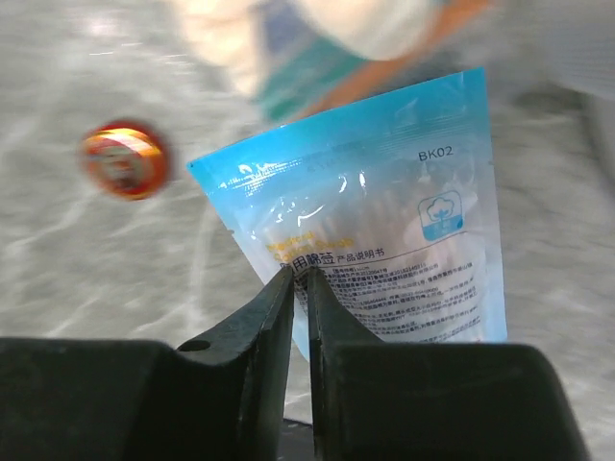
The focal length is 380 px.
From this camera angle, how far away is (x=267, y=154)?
0.121 m

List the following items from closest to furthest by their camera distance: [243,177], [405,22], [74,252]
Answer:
[405,22]
[243,177]
[74,252]

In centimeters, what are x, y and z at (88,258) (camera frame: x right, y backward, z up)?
(-8.9, -14.7, -1.2)

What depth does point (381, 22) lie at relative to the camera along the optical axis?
0.103 m

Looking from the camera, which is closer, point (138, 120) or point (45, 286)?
point (138, 120)

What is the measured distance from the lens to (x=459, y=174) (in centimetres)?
12.4

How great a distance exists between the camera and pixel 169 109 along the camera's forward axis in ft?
0.384

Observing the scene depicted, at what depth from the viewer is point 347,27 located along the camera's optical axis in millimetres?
104

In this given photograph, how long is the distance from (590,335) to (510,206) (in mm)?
92

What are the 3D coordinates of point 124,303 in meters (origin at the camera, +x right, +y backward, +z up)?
(-0.081, -0.160, -0.032)

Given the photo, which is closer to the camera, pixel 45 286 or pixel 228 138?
pixel 228 138

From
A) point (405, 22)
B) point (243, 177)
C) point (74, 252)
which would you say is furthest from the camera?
point (74, 252)

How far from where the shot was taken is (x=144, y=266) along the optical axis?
15.0 centimetres

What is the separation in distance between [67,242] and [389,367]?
150mm

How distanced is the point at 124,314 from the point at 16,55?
0.104 meters

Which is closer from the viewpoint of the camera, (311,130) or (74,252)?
(311,130)

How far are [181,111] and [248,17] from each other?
1.40 inches

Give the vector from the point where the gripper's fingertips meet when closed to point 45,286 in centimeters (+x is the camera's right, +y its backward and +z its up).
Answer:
(-10.6, -0.5, -0.6)

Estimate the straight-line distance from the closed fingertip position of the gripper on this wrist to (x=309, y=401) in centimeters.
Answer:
9.0

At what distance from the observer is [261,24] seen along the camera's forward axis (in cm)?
10.3

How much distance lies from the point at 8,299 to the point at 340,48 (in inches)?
6.58

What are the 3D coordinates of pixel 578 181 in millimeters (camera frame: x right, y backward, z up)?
(94, -133, 17)

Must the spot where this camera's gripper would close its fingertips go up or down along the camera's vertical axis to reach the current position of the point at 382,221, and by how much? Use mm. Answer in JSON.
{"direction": "up", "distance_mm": 21}

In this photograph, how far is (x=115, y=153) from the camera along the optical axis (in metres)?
0.118

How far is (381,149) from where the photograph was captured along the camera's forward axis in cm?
11.8

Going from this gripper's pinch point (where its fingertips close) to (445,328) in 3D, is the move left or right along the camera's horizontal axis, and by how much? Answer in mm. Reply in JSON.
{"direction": "right", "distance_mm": 57}
